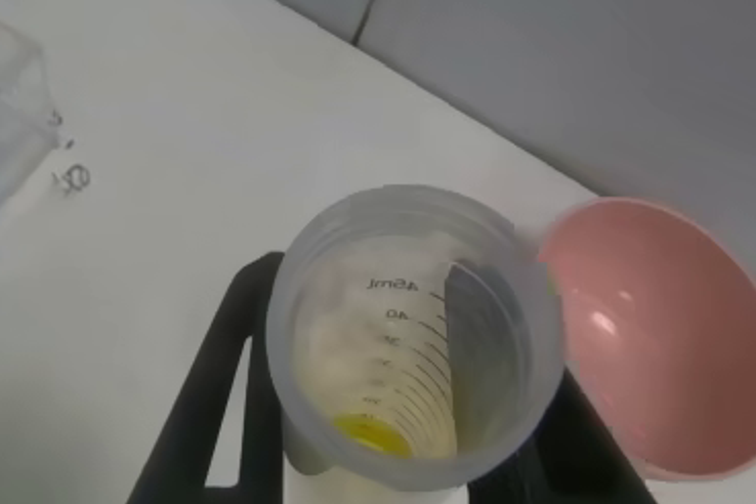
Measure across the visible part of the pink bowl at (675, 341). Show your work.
True span ≈ 14.6 cm
Opposite edges: (587, 206), (749, 462)
Span in pixels = √((749 - 587)² + (462 - 206)²) = 303 px
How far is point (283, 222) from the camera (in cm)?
37.8
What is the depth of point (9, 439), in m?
0.299
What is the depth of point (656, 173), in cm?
41.5
